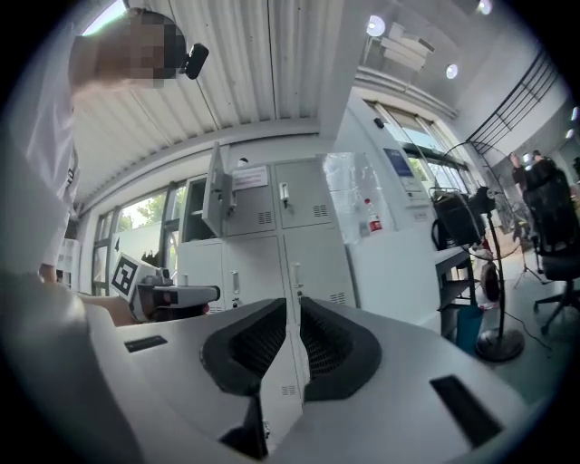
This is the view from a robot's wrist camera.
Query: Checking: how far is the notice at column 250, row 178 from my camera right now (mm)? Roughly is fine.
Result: Approximately 770 millimeters
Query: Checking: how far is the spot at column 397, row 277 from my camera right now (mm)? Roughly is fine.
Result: Approximately 550 millimeters
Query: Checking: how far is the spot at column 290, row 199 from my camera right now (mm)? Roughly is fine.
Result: Approximately 726 millimeters
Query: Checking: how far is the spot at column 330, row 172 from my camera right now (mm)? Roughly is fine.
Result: Approximately 849 millimeters
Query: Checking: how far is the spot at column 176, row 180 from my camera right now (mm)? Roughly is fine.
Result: Approximately 1613 millimeters
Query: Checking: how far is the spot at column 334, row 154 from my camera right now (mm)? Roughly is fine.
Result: Approximately 901 millimeters
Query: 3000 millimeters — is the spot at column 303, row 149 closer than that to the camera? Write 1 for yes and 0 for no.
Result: 1
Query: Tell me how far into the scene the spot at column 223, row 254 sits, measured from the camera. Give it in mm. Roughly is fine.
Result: Approximately 646 millimeters
